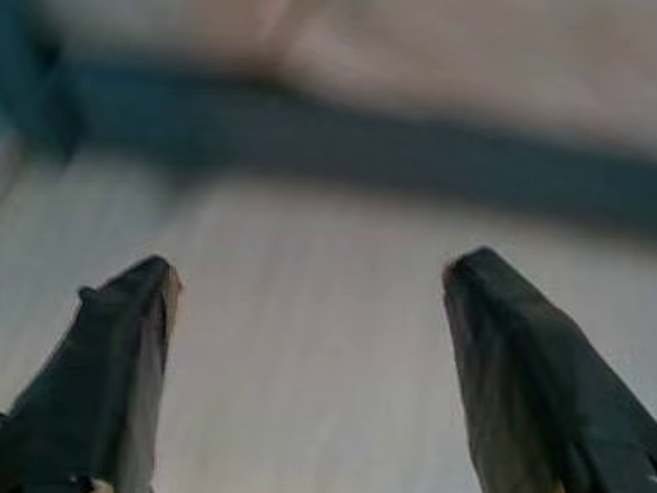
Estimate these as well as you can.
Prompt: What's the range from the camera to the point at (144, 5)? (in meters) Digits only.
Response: 0.813

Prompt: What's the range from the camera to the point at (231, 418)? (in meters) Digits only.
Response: 0.824

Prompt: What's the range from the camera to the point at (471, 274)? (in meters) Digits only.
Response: 0.103

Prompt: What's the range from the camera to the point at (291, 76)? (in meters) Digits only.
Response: 0.848

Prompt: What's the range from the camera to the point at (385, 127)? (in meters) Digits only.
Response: 0.895

